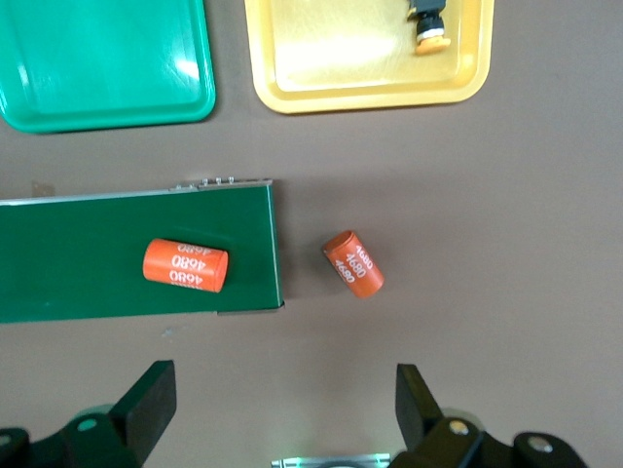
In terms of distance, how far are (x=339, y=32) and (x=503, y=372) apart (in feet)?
1.755

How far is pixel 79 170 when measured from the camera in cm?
47.9

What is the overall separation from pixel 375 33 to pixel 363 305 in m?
0.349

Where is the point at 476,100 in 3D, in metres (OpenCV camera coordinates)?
(0.197, -0.164, 0.455)

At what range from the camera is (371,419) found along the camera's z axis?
60.0cm

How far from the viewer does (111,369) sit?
57.0 centimetres

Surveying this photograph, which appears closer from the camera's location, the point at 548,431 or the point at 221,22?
the point at 221,22

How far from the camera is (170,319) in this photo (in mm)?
545

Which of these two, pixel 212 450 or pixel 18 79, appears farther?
pixel 212 450

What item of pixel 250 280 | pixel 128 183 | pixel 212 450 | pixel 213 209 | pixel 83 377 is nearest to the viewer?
pixel 213 209

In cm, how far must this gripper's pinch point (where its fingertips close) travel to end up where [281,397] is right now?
46.6

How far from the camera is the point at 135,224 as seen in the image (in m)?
0.429

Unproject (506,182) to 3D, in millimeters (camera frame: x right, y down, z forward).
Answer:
(249, -68, 485)

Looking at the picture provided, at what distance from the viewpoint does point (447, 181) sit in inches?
19.08

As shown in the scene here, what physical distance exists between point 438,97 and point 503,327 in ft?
1.126

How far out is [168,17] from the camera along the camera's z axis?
0.426 metres

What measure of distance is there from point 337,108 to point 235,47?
13.9 centimetres

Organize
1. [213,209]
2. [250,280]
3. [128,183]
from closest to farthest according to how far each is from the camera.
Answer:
[213,209] < [250,280] < [128,183]

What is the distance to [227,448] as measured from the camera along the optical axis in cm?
61.8

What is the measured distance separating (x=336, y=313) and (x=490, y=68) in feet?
1.215

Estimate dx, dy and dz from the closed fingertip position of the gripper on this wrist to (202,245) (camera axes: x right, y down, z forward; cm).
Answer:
(-11.8, -4.9, 27.4)

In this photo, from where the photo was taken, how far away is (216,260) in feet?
1.387

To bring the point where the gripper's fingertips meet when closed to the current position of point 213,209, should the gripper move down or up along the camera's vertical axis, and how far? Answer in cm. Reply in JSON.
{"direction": "up", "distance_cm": 9.0}

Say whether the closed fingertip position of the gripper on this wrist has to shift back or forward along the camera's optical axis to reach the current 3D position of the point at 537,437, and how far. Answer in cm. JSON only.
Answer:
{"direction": "back", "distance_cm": 6.6}

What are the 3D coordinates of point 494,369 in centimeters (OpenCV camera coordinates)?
(27.6, 20.4, 57.1)

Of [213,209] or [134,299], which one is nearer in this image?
[213,209]

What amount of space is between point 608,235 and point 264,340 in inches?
19.73
